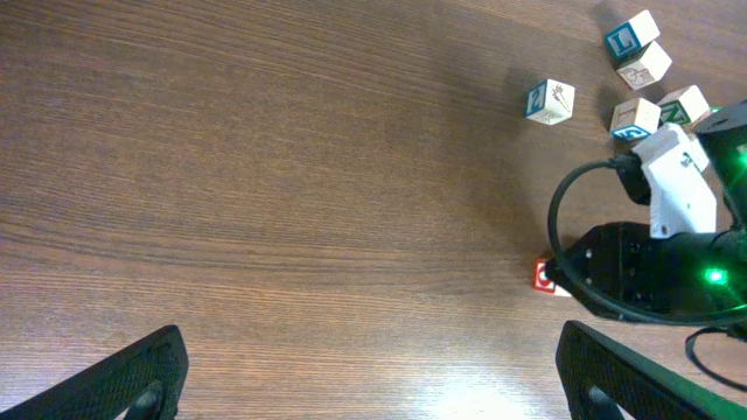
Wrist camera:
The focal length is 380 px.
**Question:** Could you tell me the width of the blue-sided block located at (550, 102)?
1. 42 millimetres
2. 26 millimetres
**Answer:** 1

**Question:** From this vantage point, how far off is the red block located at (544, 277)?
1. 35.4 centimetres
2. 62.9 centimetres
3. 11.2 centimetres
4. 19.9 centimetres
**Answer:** 1

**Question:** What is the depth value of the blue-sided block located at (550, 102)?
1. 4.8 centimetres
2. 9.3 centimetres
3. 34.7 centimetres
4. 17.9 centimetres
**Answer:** 3

